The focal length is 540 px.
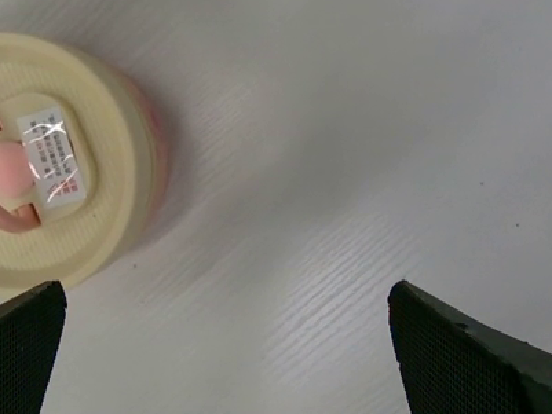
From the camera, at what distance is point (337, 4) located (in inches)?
10.77

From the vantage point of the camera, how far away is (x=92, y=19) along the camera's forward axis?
276 millimetres

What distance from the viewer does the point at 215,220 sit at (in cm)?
29.0

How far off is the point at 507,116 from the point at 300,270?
0.131m

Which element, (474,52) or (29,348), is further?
(474,52)

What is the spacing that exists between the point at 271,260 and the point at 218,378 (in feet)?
0.249

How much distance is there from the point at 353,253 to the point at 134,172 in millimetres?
127

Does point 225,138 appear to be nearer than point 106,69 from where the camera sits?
No

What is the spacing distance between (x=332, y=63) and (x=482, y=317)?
156mm

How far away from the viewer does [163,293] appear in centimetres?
29.7

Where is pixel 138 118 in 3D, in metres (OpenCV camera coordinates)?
(-0.060, -0.038, 0.230)

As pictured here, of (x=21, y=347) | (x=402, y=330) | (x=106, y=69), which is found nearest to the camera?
(x=21, y=347)

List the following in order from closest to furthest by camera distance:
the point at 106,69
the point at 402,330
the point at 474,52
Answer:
the point at 402,330, the point at 106,69, the point at 474,52

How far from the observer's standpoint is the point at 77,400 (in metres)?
0.307

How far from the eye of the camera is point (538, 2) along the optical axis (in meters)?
0.272

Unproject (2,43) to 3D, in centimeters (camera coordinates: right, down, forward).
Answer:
(-11.3, -6.8, 21.5)

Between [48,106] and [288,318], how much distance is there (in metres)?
0.164

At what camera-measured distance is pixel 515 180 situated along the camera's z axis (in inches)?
11.17

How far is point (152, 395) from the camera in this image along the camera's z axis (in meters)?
0.305

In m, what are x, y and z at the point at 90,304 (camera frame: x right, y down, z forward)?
(-0.106, 0.056, 0.299)

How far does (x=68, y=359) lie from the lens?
0.996 feet

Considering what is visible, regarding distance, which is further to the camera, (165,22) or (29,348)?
(165,22)

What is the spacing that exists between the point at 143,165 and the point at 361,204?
0.118m
